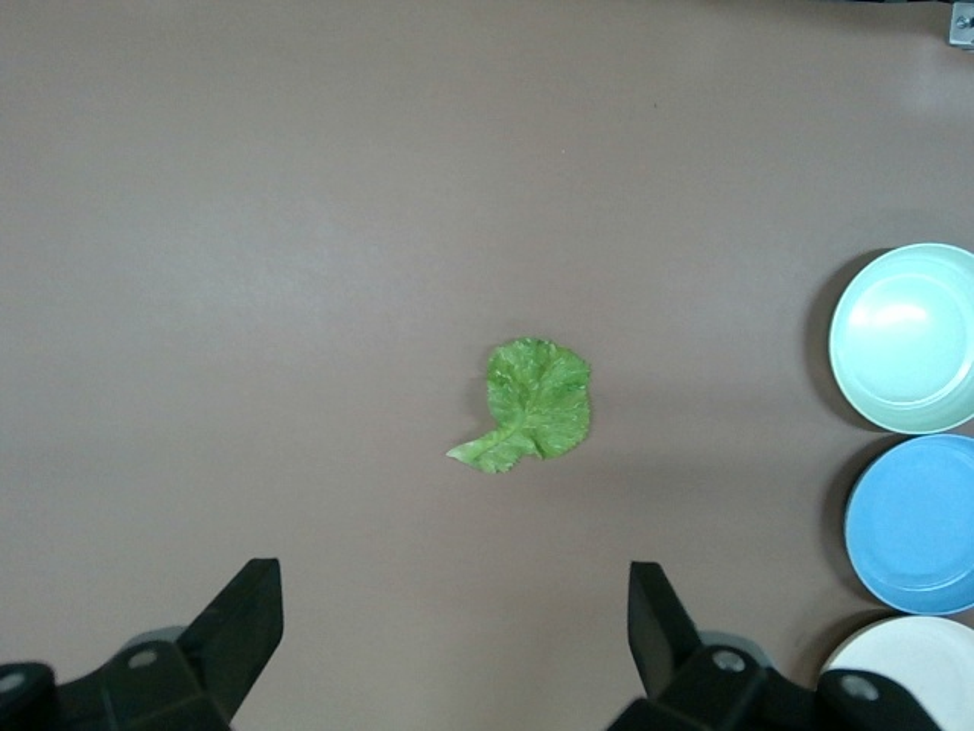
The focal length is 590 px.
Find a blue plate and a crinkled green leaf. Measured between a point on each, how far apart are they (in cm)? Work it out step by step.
Blue plate: at (910, 503), depth ≈ 63.5 cm
Crinkled green leaf: at (536, 376), depth ≈ 61.3 cm
Gap across the image ≈ 43.2 cm
Depth gap = 63.5 − 61.3 = 2.2 cm
Distance = √(gap across the image² + depth gap²) = √(43.2² + 2.2²) = 43.3 cm
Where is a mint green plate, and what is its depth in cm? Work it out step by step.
Pixel: (901, 338)
Opposite edges: (901, 248), (901, 431)
Size in the image = 431 − 248 = 183 px
Real size ≈ 19.0 cm
Distance = focal length × real size ÷ size in the image = 590 × 19.0 ÷ 183 = 61.3 cm
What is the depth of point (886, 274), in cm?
61.0
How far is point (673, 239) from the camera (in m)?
0.619
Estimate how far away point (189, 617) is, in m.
0.641
